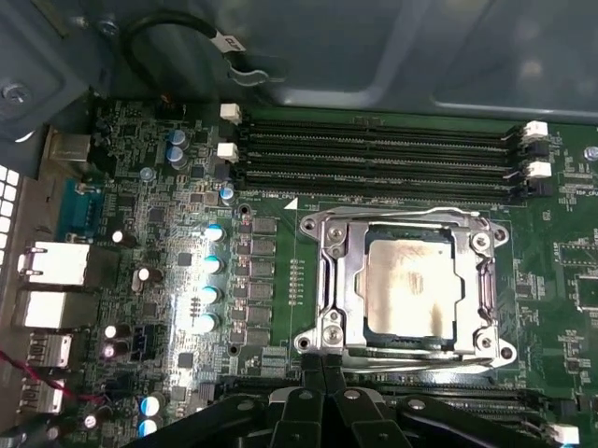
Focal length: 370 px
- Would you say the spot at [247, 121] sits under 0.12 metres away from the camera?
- No.
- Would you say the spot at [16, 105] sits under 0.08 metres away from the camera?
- No.
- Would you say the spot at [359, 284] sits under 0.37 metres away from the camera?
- Yes.
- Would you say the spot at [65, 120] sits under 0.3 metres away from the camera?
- Yes.
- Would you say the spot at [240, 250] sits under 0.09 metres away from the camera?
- No.
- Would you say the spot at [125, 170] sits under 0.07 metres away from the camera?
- No.
